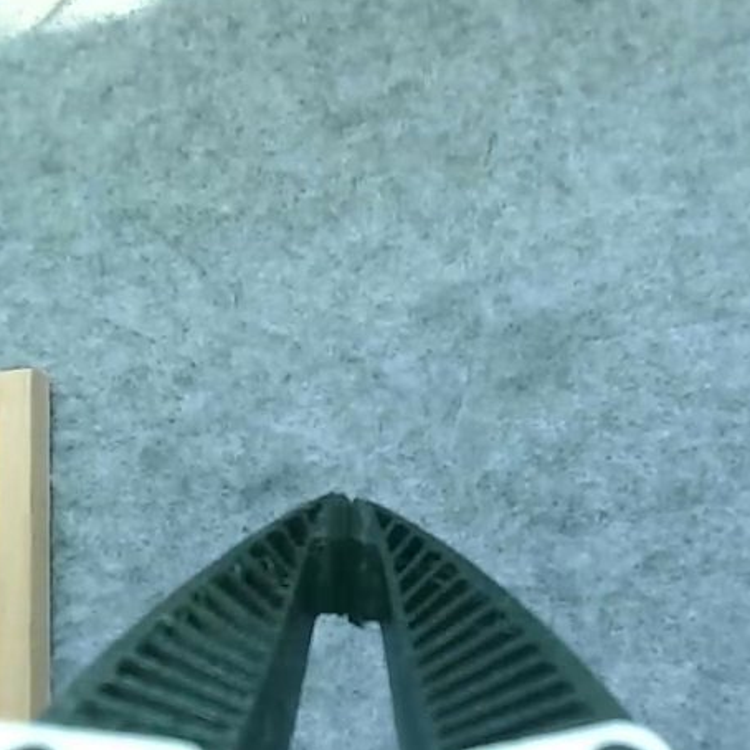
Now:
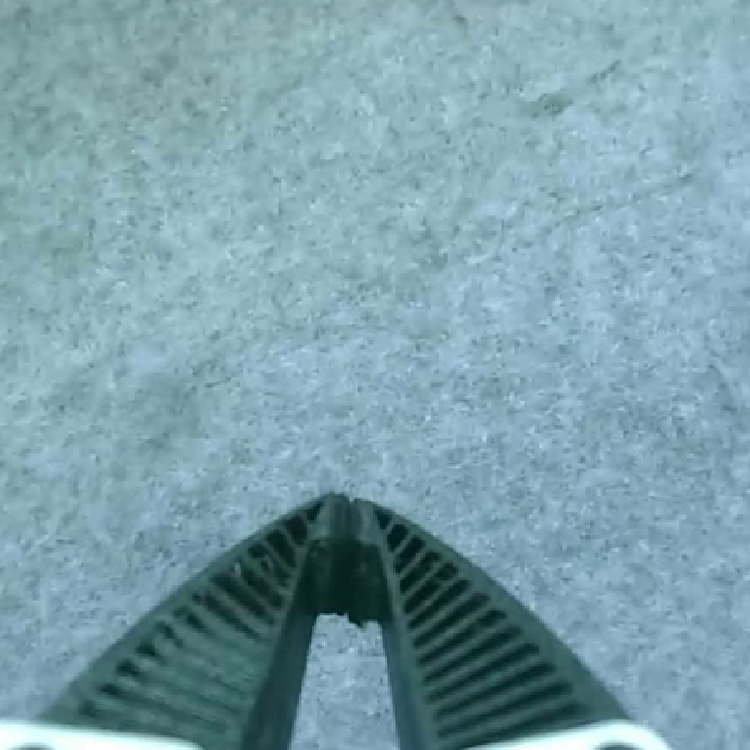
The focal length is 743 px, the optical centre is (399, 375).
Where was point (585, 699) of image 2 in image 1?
on the gripper
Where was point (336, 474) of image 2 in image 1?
[712, 472]
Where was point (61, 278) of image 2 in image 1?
[450, 188]
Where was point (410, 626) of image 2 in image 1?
on the gripper
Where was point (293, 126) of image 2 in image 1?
[732, 83]
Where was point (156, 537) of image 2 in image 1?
[500, 480]
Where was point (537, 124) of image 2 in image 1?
out of view
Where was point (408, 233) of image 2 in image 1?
out of view
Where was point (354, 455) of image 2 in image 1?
[737, 456]
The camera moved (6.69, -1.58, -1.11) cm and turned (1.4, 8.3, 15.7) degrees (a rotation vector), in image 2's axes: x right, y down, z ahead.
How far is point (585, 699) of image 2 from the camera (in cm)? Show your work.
Same point in image 1: it moves with the camera, so can't triangulate
Estimated depth ≈ 8.4 cm
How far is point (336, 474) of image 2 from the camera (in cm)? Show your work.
Same point in image 1: (712, 472)
Lens distortion: small
With the camera's turn undone = (712, 472) rotated by (-1.4, -8.3, -15.7) degrees = (609, 415)
Disparity in x = 609 − 336 = 273 px
Pixels from centre = 609 − 399 = 210 px
Depth = (focal length × move right − pixels from centre × move ahead) ÷ disparity = (743 × 6.69 − 210 × (-1.11)) ÷ 273 = (4970.67 − (-233.1)) ÷ 273 = 5203.77 ÷ 273 = 19.1 cm
